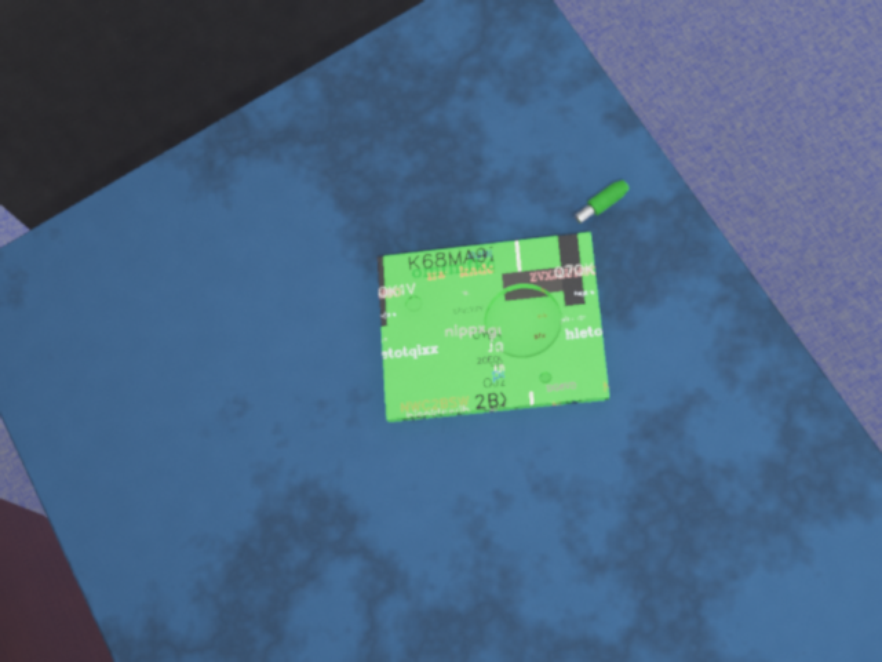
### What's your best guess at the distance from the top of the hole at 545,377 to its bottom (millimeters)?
Roughly 4 millimeters

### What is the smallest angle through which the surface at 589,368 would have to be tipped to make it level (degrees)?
Roughly 0 deg

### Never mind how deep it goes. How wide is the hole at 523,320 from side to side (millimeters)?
Roughly 54 millimeters

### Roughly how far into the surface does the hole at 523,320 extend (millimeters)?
Roughly 7 millimeters

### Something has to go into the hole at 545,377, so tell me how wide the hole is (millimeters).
Roughly 8 millimeters

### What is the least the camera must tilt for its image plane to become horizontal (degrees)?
Roughly 19 deg

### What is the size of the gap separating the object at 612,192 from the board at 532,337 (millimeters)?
Roughly 9 millimeters

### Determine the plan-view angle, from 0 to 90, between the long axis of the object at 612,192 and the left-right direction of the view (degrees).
Roughly 35 deg

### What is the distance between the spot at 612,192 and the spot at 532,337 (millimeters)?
Roughly 118 millimeters

